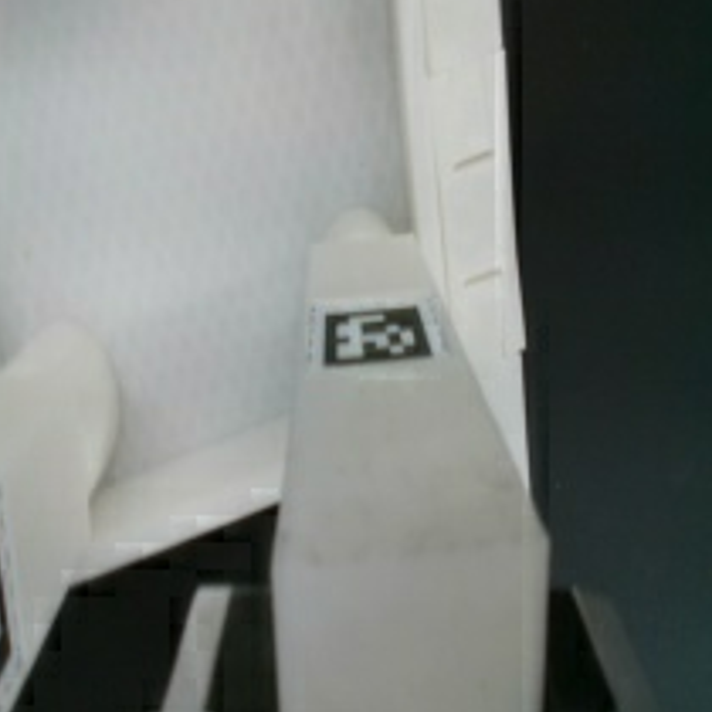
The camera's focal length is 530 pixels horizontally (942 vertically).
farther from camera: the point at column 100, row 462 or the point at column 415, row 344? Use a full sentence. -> Of the point at column 100, row 462 and the point at column 415, row 344, the camera is farther from the point at column 100, row 462.
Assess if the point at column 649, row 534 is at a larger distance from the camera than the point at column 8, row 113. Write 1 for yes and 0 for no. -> 1
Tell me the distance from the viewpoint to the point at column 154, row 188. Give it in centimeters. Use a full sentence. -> The scene depth at the point at column 154, row 188 is 17.7 centimeters.
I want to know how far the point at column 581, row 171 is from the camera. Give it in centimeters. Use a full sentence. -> From the viewpoint of this photo, the point at column 581, row 171 is 18.5 centimeters away.
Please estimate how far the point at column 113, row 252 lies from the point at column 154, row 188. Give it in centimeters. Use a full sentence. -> Taking depth into account, the point at column 113, row 252 and the point at column 154, row 188 are 1.9 centimeters apart.
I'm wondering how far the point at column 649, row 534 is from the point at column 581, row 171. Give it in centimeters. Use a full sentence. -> In the real scene, the point at column 581, row 171 and the point at column 649, row 534 are separated by 8.9 centimeters, point to point.
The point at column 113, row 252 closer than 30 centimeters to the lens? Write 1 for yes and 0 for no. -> 1
